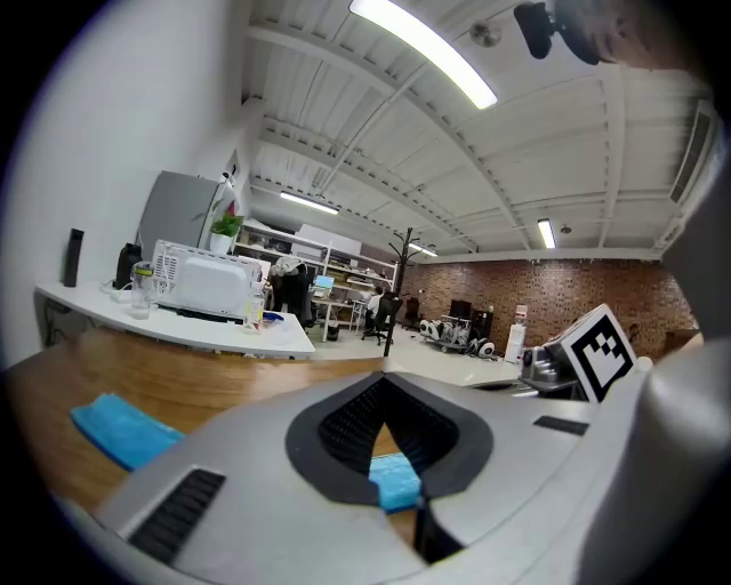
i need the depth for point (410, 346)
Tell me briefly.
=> Maybe 3.36 metres.
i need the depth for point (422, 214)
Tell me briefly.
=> Maybe 3.17 metres.
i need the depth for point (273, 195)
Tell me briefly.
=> Maybe 3.29 metres.
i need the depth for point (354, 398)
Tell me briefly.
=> Maybe 0.07 metres.
